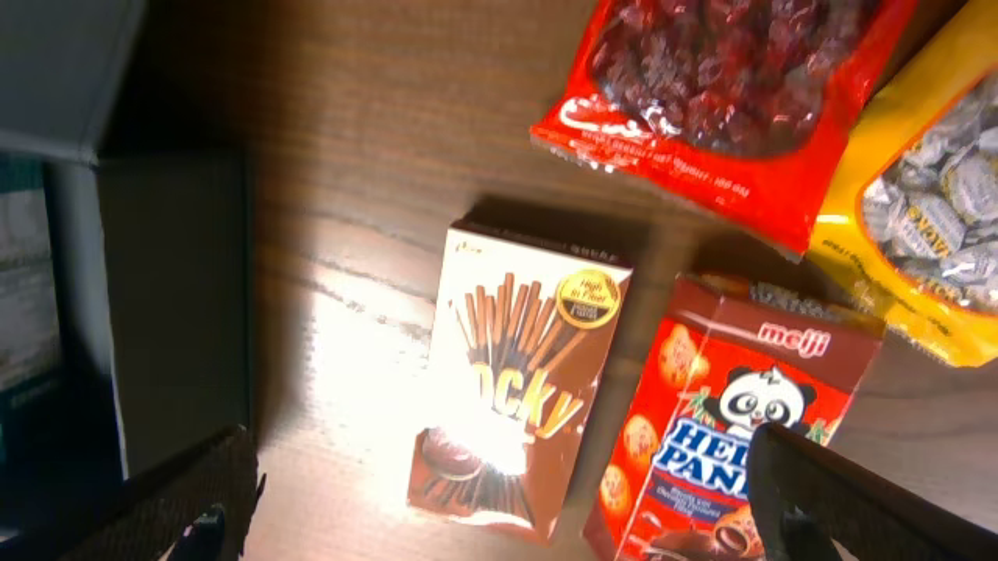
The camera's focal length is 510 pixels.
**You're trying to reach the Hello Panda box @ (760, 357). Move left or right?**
right

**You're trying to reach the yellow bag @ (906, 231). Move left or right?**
right

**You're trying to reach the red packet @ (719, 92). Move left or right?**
right

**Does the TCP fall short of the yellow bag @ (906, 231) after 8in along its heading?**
no

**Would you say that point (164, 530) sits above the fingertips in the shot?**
no

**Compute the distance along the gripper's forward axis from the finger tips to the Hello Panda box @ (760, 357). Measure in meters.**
0.086m

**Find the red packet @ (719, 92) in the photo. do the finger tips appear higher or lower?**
lower

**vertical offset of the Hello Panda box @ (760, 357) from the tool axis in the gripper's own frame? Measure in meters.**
down: 0.033m

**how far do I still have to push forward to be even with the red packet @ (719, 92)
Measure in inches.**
4.4in

